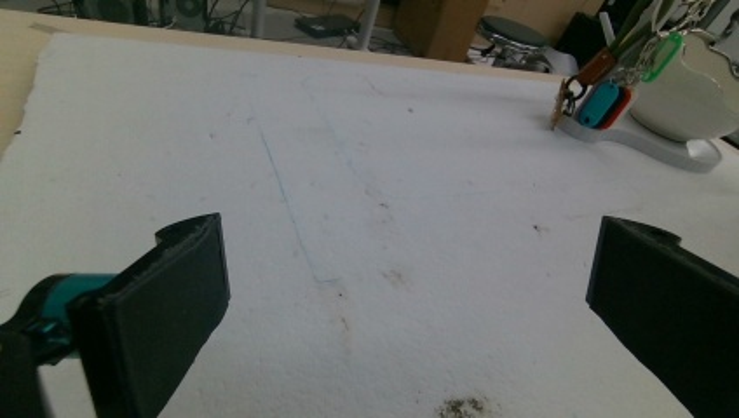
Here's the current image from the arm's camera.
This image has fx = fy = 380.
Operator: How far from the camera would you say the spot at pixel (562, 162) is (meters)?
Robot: 0.362 meters
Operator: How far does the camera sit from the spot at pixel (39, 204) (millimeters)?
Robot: 180 millimeters
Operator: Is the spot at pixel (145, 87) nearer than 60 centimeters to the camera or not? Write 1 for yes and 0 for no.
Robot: 1
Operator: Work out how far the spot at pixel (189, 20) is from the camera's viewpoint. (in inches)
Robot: 54.9 inches
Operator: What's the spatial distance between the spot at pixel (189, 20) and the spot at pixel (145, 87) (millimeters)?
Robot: 1382 millimeters
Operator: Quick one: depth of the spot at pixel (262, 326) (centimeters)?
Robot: 16.6 centimeters
